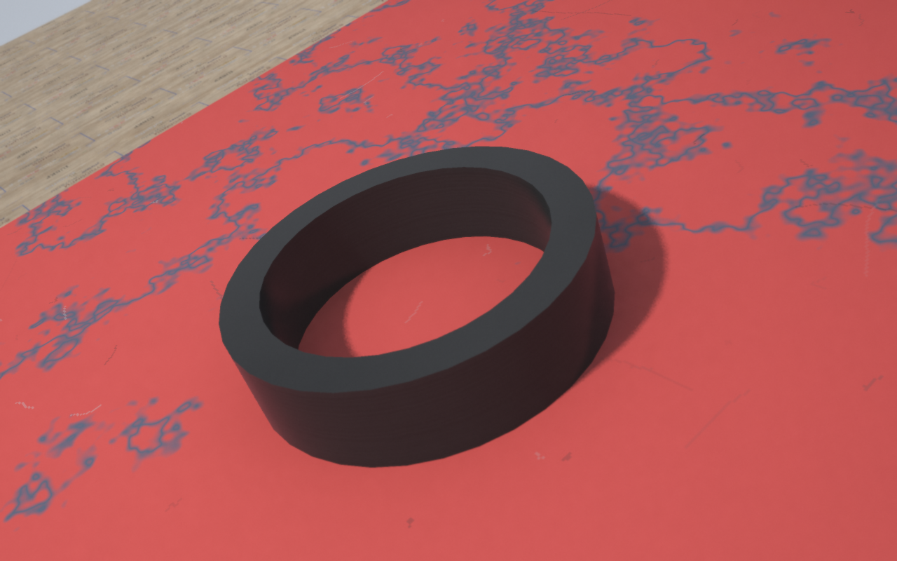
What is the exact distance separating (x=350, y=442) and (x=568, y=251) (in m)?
0.065

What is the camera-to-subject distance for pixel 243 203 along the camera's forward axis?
0.327 metres

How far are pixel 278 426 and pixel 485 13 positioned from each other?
0.252 m

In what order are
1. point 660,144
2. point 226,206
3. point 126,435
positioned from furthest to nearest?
point 226,206, point 660,144, point 126,435

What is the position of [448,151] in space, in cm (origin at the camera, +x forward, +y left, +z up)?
(26.1, 0.0, 3.7)

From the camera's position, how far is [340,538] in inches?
7.51

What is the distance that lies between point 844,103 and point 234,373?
191mm

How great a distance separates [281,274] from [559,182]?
0.256ft

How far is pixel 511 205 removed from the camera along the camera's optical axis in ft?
0.820

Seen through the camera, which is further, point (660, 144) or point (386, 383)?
point (660, 144)

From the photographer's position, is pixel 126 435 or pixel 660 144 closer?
pixel 126 435

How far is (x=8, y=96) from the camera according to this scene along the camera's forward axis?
3414mm

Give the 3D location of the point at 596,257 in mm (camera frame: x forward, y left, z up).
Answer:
(209, -34, 5)

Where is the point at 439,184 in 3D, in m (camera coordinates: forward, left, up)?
(0.257, 0.002, 0.027)

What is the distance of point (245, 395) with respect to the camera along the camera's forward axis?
9.39 inches

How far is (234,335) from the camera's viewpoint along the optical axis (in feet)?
0.717

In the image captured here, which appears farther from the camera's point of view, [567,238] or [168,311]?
[168,311]

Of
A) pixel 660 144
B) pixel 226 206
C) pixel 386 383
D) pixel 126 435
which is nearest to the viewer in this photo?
pixel 386 383

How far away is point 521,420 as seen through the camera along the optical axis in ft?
0.658

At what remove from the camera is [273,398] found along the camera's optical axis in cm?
20.4

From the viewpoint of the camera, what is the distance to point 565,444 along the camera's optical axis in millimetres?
193

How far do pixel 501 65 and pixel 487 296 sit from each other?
14.6 centimetres

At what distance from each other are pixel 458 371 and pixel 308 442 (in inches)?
1.75
